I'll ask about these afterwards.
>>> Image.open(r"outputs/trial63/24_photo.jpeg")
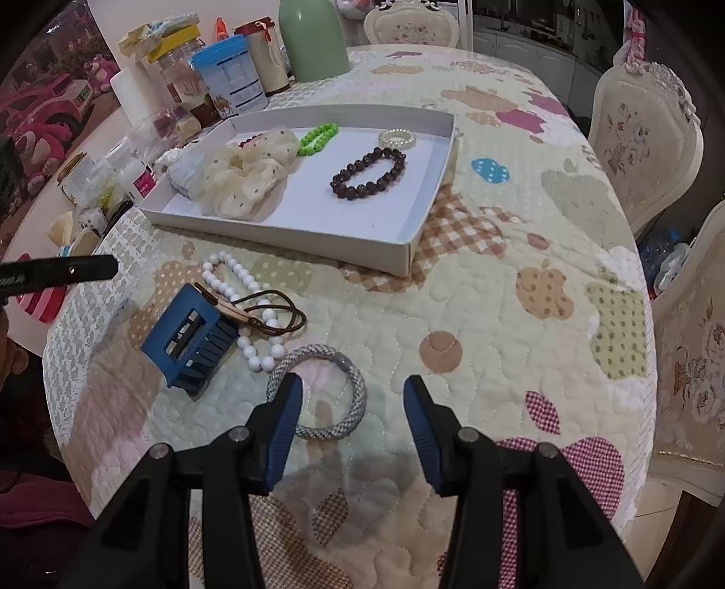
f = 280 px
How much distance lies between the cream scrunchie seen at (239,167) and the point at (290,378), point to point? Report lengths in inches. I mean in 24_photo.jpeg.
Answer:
~9.3 in
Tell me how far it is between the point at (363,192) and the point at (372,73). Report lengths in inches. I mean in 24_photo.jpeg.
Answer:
~17.2 in
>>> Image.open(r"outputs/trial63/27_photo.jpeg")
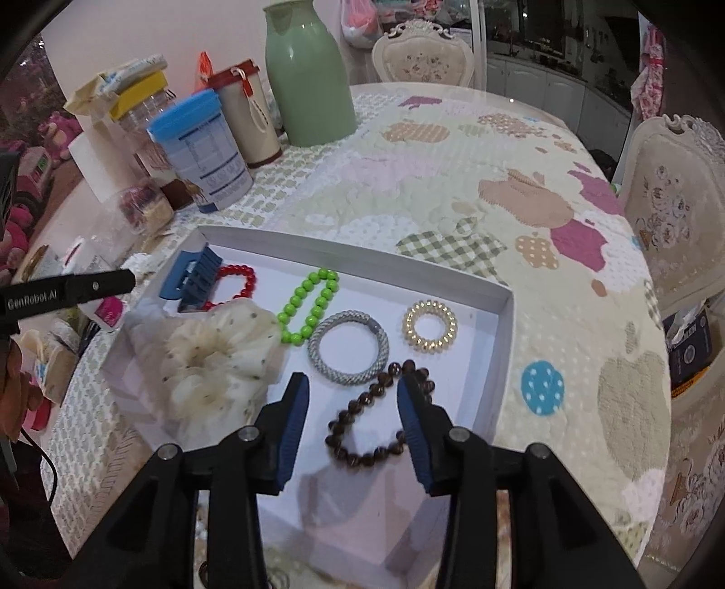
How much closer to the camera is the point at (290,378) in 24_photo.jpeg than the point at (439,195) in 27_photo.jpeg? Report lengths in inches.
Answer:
6.7 in
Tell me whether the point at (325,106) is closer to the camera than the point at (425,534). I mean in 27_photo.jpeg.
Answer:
No
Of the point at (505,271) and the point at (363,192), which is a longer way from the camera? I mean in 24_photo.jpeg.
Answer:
The point at (363,192)
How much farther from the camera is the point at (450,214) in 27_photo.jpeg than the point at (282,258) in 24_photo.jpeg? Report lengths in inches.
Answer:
2.2 in
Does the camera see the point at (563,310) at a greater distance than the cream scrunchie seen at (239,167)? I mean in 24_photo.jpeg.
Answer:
No
